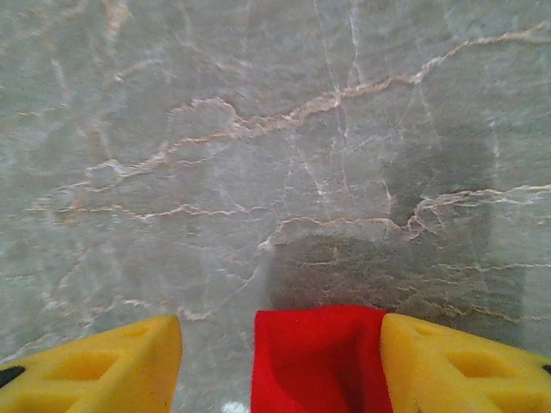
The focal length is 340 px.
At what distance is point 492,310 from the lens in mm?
90

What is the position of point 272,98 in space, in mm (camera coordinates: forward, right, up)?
(111, -2, 35)

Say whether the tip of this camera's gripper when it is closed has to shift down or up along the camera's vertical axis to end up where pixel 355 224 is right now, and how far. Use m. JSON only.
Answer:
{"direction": "up", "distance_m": 0.029}

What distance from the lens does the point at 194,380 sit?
0.432ft

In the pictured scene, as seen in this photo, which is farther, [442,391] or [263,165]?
[263,165]

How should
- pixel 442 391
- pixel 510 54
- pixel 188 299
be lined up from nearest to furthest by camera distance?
pixel 442 391, pixel 510 54, pixel 188 299

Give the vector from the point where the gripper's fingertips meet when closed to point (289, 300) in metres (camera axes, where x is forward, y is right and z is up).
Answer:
(0.020, 0.003, 0.002)

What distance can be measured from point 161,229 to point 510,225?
0.117m

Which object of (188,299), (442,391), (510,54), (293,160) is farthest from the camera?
(188,299)

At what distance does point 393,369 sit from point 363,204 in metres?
0.045

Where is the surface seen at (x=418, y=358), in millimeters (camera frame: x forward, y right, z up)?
(70, 29, -32)

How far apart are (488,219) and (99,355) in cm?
10.0

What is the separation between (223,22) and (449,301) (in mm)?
115

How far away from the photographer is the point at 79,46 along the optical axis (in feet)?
0.472

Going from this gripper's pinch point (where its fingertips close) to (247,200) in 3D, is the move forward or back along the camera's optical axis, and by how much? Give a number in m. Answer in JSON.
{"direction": "forward", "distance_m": 0.024}

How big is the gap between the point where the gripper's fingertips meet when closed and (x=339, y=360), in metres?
0.021

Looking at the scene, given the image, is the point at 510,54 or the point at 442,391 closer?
the point at 442,391

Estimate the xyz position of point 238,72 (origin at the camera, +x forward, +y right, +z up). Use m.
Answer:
(0.115, -0.014, 0.045)

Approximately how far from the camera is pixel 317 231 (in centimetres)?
10.8

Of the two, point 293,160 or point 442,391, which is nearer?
point 442,391

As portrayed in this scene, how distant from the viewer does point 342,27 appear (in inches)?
3.96

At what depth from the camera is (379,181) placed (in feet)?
0.327

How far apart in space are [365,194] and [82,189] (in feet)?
0.405

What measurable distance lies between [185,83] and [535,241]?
12.0 centimetres

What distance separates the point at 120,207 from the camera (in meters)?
0.141

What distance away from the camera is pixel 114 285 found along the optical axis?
0.145 metres

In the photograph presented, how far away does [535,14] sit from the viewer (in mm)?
83
